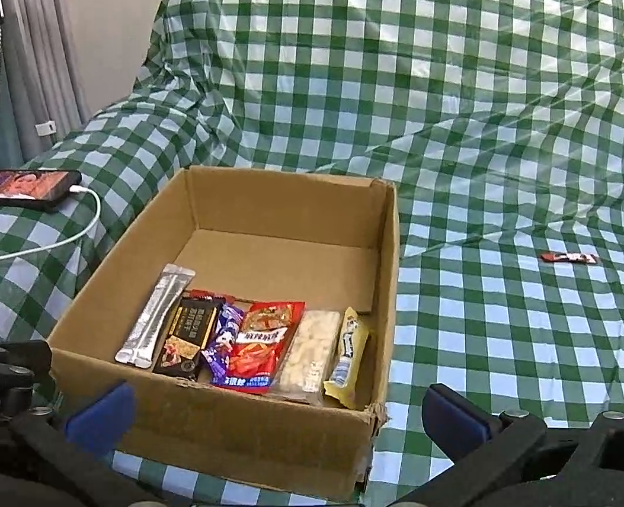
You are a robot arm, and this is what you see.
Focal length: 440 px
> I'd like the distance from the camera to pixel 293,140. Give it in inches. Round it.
Depth: 32in.
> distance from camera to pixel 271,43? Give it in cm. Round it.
The camera is 75cm from pixel 271,43.
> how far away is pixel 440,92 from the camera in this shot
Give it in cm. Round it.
Looks like 72cm.
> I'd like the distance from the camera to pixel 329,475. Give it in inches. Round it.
It's about 13in away.
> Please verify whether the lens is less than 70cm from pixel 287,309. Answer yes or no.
yes
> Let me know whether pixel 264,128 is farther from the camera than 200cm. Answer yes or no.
no
